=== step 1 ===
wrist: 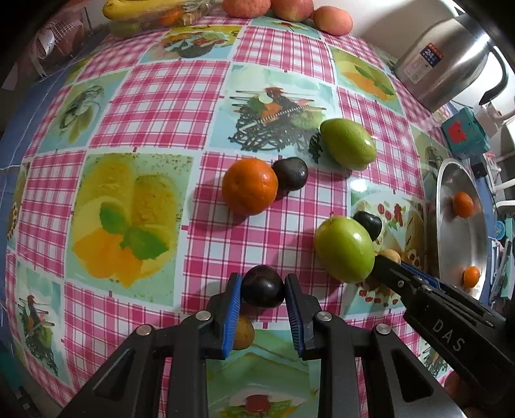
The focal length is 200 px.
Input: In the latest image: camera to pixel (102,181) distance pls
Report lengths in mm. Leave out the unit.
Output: 127
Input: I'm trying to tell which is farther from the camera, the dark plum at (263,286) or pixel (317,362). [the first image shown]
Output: pixel (317,362)
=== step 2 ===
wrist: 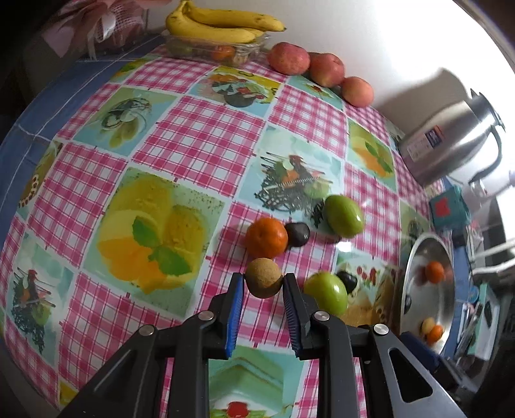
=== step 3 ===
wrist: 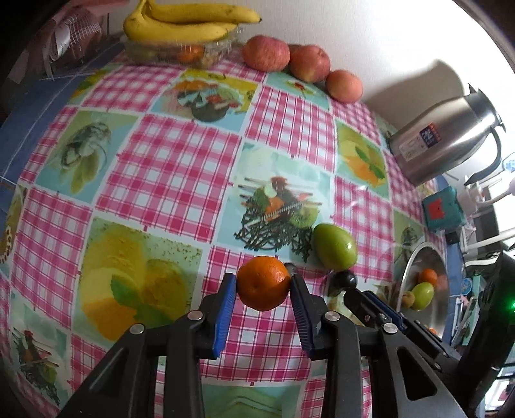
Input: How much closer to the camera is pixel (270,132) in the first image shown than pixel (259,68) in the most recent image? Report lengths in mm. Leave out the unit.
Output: 94
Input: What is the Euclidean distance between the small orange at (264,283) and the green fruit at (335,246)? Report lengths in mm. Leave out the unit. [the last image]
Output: 88
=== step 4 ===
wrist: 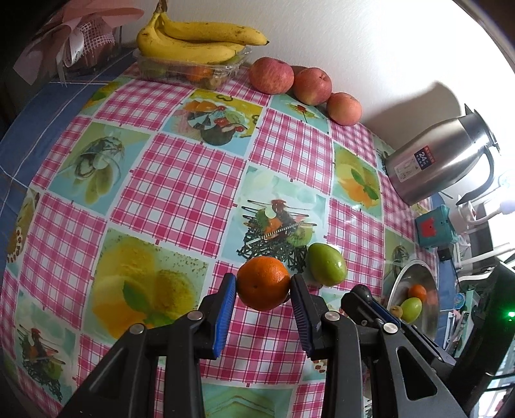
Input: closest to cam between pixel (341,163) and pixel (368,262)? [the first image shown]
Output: pixel (368,262)
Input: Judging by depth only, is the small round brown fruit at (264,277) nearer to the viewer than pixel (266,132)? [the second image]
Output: yes
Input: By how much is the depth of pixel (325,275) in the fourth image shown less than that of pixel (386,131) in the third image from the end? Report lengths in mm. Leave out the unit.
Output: 150
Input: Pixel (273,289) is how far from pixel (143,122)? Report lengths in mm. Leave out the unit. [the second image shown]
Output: 239
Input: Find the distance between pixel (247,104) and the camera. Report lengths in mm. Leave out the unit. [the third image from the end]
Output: 239
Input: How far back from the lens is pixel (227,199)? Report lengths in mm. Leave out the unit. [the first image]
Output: 123
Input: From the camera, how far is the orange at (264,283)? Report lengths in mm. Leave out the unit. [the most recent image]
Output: 119
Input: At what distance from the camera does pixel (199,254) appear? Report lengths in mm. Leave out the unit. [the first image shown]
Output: 134
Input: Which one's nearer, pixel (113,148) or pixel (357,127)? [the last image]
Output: pixel (113,148)
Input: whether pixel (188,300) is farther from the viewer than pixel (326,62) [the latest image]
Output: no
